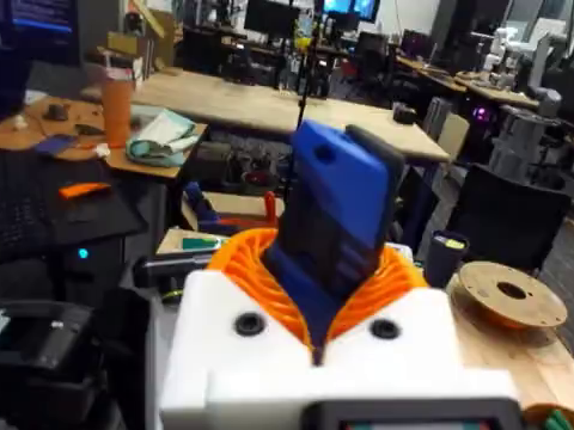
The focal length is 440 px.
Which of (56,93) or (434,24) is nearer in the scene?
(56,93)

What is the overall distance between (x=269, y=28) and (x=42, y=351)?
14.554 feet

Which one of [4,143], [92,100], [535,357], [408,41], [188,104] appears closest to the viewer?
[535,357]

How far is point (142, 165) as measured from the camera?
1.493 meters

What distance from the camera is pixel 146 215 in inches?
60.32

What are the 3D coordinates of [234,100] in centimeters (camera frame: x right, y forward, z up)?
(-30.1, 254.8, 66.6)

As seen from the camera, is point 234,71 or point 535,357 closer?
point 535,357

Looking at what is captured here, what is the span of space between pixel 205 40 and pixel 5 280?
2.586 m

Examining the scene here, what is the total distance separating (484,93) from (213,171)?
8.761ft

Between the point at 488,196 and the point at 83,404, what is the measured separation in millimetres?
1770

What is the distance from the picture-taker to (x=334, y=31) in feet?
17.925

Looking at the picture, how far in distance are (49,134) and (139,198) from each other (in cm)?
42.7

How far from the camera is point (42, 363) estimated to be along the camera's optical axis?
326 millimetres

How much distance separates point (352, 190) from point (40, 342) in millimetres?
299

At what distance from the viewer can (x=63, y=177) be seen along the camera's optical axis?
1.001 metres

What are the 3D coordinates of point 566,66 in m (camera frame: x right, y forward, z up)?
(2.485, 3.783, 1.327)

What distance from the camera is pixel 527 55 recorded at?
4.198 meters

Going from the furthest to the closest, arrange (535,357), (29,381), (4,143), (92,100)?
(92,100), (4,143), (535,357), (29,381)

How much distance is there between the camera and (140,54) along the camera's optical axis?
8.447 feet

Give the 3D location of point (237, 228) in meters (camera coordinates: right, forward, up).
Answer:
(-0.127, 1.128, -0.035)

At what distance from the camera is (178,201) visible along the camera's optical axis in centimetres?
155.9

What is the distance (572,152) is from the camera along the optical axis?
12.306 feet

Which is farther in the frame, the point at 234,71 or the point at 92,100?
the point at 234,71
